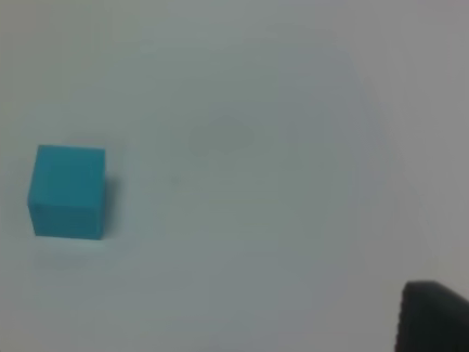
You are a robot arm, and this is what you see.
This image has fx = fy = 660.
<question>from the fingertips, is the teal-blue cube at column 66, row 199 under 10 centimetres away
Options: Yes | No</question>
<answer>No</answer>
